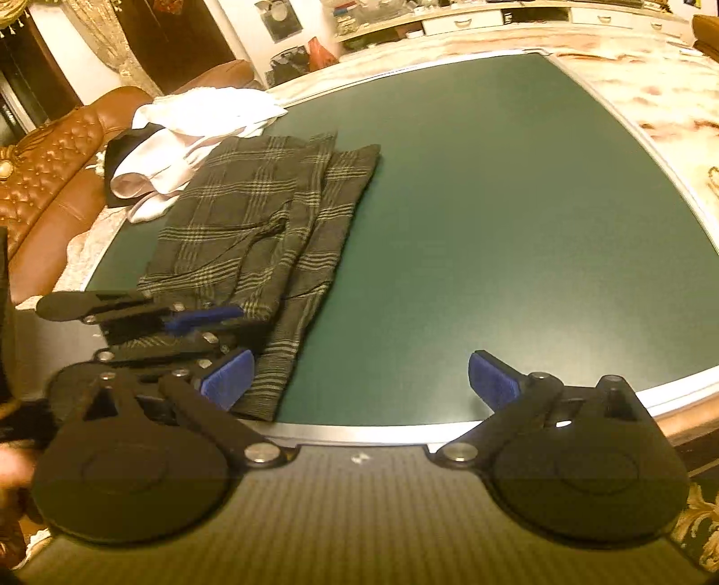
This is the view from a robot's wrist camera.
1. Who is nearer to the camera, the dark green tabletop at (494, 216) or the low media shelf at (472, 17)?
the dark green tabletop
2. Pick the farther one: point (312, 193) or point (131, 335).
point (312, 193)
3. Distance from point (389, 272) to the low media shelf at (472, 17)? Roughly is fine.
194cm
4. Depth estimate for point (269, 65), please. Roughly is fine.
202cm
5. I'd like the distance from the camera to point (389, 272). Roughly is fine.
25cm
